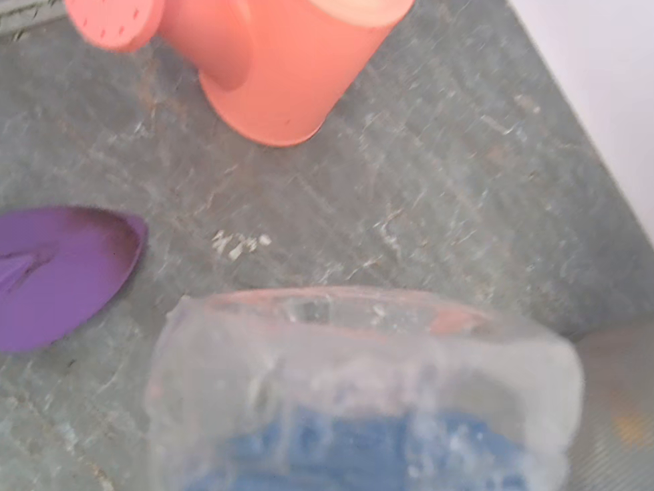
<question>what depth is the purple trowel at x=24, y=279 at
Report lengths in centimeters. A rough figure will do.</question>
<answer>22 centimeters.</answer>
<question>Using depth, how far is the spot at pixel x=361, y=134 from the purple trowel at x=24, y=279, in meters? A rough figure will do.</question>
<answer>0.25 meters.</answer>
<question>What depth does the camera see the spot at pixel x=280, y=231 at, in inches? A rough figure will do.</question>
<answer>12 inches.</answer>
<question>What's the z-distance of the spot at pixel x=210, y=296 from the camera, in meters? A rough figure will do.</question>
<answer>0.28 meters.</answer>
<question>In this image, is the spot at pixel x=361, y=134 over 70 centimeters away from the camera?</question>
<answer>No.</answer>
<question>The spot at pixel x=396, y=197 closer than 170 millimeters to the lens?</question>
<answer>No.</answer>
